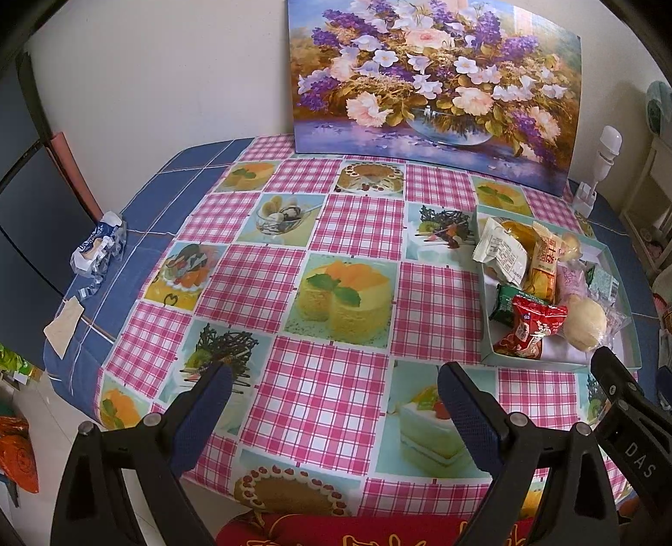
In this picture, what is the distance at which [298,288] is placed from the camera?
0.320 metres

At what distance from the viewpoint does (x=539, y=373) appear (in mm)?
220

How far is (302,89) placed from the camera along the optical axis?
0.441m

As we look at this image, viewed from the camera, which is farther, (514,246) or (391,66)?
(391,66)

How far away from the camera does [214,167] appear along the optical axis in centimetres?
55.3

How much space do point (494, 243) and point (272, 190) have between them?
0.366 metres

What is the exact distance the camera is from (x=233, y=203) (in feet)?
1.459

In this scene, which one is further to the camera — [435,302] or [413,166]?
[413,166]

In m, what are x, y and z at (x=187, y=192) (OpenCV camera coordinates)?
(-0.325, -0.181, 0.498)

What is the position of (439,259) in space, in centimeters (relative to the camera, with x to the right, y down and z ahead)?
(13.6, -1.9, 33.0)

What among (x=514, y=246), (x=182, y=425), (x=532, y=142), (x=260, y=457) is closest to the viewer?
(x=182, y=425)

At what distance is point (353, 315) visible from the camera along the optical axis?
0.291 metres

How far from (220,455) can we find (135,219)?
21.43 inches

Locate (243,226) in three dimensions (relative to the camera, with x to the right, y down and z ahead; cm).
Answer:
(-14.7, -7.6, 40.2)

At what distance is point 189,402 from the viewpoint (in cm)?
7.2

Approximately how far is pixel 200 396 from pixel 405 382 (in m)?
0.210

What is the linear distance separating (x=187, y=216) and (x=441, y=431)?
52.3cm

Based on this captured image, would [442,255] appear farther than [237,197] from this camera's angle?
No

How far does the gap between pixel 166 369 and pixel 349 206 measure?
0.350 m

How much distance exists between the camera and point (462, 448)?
0.186m

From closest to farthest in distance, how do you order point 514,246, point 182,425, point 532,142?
point 182,425 → point 514,246 → point 532,142

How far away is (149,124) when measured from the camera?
63.3 centimetres

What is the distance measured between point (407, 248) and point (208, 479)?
364mm
